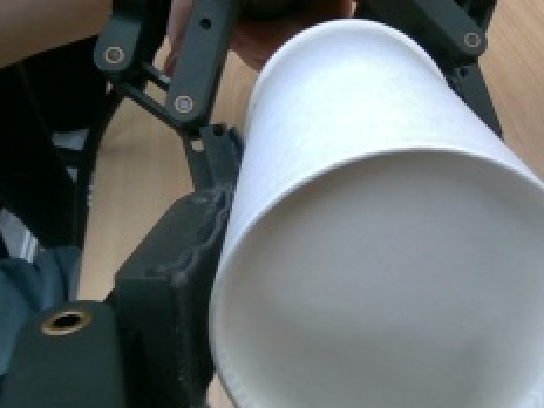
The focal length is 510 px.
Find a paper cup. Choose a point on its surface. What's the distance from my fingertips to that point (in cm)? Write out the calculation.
Where the fingertips would meet: pixel (376, 224), depth ≈ 11.2 cm
Paper cup: pixel (404, 303), depth ≈ 7.1 cm
Ahead = object depth − fingertip depth = 7.1 − 11.2 = -4.1 cm
Right of the fingertips ≈ 0.1 cm
Down from the fingertips ≈ 0.9 cm
Total distance = √(ahead² + right² + down²) = √((-4.1)² + 0.1² + 0.9²) = 4.2 cm
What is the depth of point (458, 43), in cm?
14.8
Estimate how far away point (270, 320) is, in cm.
7.1
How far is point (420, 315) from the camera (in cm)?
7.2
